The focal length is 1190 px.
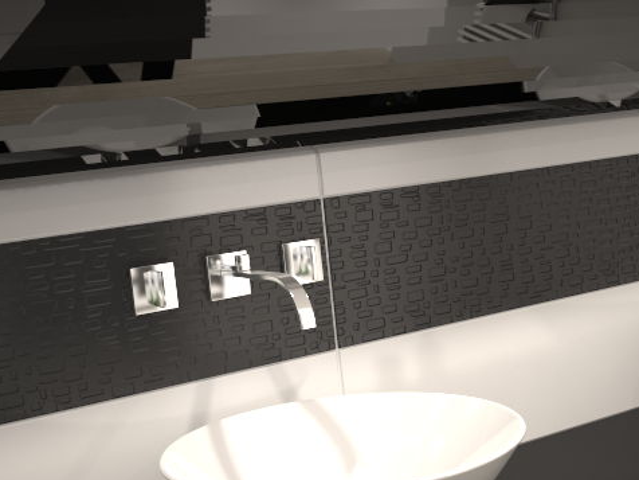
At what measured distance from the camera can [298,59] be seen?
183cm

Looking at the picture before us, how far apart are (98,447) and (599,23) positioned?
1156 millimetres

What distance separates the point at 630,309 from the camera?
2587 millimetres

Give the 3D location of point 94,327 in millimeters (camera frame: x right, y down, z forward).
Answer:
(-362, 141, 1925)

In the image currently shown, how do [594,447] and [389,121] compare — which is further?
[594,447]

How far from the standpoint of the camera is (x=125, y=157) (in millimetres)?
1788

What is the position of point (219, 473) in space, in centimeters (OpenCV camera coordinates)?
(-16, 37, 190)

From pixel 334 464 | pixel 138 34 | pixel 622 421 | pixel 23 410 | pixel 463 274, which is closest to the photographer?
pixel 138 34

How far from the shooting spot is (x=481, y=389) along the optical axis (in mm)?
2365

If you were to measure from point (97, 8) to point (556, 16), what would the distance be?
2.81 ft

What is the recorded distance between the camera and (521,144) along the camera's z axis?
240 cm

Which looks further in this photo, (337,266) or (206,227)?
(337,266)

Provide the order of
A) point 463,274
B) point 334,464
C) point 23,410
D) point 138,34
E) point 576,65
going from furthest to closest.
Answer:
point 463,274
point 576,65
point 334,464
point 23,410
point 138,34

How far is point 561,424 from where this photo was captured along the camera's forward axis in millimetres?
2486

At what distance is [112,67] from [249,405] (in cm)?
69

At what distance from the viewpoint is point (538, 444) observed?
2.41 m

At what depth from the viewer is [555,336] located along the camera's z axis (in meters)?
2.47

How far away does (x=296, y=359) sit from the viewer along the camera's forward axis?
2.13 meters

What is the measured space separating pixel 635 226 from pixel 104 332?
1243mm

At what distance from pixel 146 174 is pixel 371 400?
55 centimetres

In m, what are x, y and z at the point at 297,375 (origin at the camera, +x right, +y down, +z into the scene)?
(-0.04, 0.24, 2.13)

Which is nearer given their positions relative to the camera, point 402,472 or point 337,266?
point 402,472

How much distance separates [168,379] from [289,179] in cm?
41
